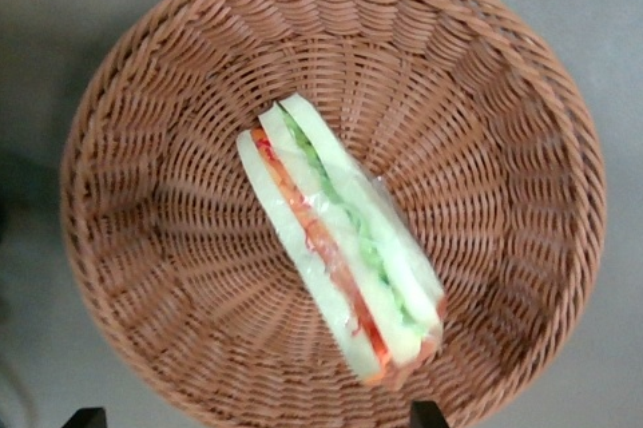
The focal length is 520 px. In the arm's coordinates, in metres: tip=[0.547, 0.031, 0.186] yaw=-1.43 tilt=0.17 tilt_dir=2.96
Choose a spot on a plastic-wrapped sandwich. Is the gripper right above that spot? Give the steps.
Plastic-wrapped sandwich: pixel (369, 276)
Going straight down, the gripper lands at: (313, 296)
Gap right in the image ≈ 0.025 m
Gap up in the image ≈ 0.012 m
Image right, in the arm's axes = (cos(yaw), sin(yaw)) = (cos(-1.43), sin(-1.43)) = (0.140, -0.990)
Image up, in the arm's axes = (-sin(yaw), cos(yaw)) = (0.990, 0.140)
Move = gap right × image right + gap up × image up = 0.025 × (0.140, -0.990) + 0.012 × (0.990, 0.140) = (0.015, -0.023) m
Goal = tip + move = (0.547, 0.031) + (0.015, -0.023) = (0.562, 0.008) m
Length of the move = √(0.015² + (-0.023)²) = 0.027 m
Lined up (within 0.02 m)? 0.027 ≥ 0.02, so no
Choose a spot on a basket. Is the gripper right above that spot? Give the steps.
Basket: pixel (455, 104)
Going straight down, the gripper lands at: (313, 296)
Gap right in the image ≈ 0.074 m
Gap up in the image ≈ 0.077 m
Image right, in the arm's axes = (cos(yaw), sin(yaw)) = (cos(-1.43), sin(-1.43)) = (0.140, -0.990)
Image up, in the arm's axes = (-sin(yaw), cos(yaw)) = (0.990, 0.140)
Move = gap right × image right + gap up × image up = 0.074 × (0.140, -0.990) + 0.077 × (0.990, 0.140) = (0.087, -0.062) m
Goal = tip + move = (0.547, 0.031) + (0.087, -0.062) = (0.634, -0.031) m
Length of the move = √(0.087² + (-0.062)²) = 0.107 m
Lined up (within 0.02 m)? 0.107 ≥ 0.02, so no
